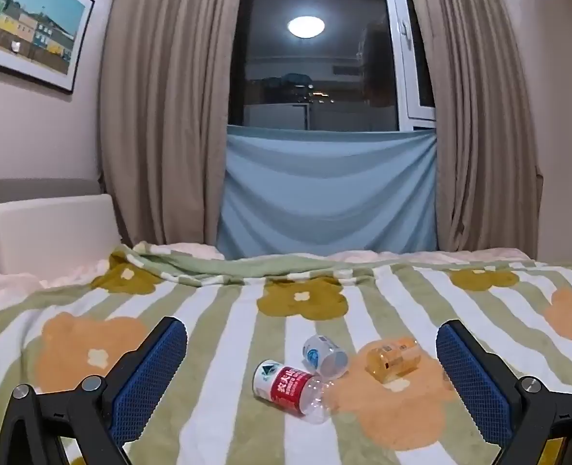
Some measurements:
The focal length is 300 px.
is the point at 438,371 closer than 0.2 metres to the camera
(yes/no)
No
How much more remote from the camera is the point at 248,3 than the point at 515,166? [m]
0.19 metres
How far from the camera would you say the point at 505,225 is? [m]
1.23 metres
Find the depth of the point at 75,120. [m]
1.02 metres
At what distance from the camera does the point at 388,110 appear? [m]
1.41 metres
